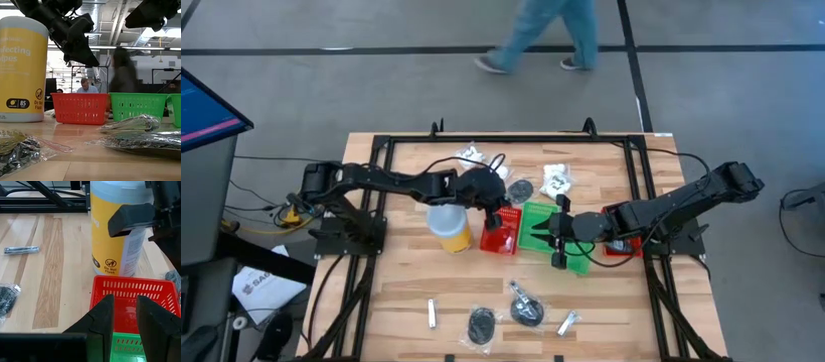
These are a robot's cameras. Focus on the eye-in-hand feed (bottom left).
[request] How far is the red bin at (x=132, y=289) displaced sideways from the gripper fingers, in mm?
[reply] Right by 35 mm.
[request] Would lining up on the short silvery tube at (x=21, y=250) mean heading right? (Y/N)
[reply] N.
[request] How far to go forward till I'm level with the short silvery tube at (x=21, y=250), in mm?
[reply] Around 309 mm.
